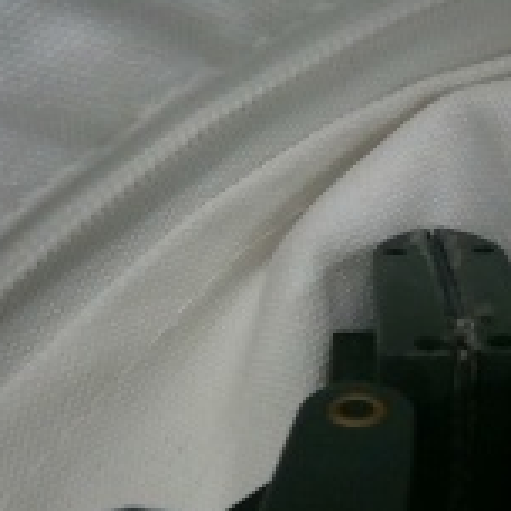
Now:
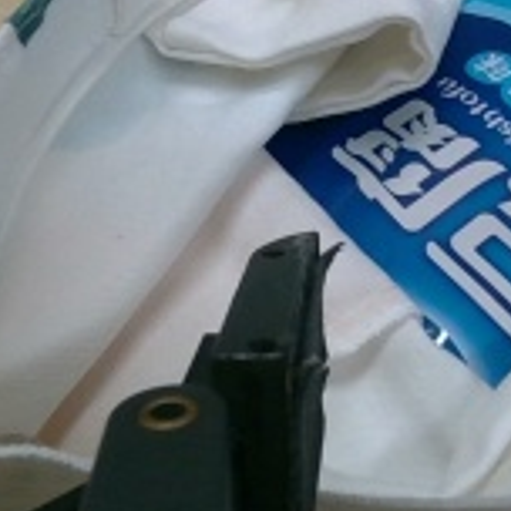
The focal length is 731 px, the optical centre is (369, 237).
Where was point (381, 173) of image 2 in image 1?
out of view
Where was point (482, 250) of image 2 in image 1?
out of view
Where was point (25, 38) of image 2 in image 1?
moved
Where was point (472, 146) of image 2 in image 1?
out of view
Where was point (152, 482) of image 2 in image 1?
on the gripper
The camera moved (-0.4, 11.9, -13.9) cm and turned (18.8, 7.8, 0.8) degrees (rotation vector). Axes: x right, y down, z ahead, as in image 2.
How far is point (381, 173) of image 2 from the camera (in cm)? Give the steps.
In image 1: out of view, so can't triangulate
Depth by eye ≈ 20.5 cm
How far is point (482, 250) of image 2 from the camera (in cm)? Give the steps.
In image 1: out of view, so can't triangulate
Depth by eye ≈ 19.4 cm
